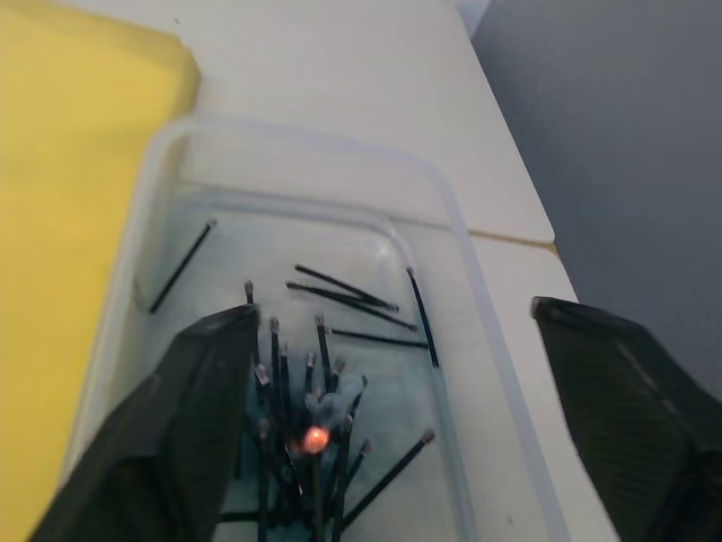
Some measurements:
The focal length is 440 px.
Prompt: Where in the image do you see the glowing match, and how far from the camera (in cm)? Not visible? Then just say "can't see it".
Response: 316,438, 17.5 cm

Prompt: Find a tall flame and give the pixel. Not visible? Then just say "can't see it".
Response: can't see it

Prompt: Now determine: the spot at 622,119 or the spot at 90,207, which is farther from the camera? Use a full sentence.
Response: From the camera's viewpoint, the farther of the spot at 622,119 and the spot at 90,207 is the spot at 622,119.

